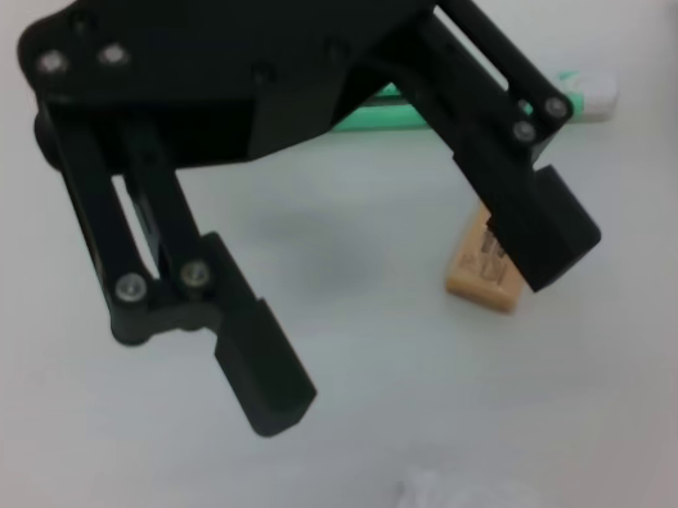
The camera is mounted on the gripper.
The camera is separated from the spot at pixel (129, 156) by 13.2 centimeters.
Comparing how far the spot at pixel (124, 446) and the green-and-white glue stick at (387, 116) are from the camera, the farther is the green-and-white glue stick at (387, 116).
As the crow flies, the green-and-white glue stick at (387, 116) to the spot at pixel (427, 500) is 13.1 centimeters.
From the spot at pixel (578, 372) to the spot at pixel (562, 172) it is 7.2 centimeters.
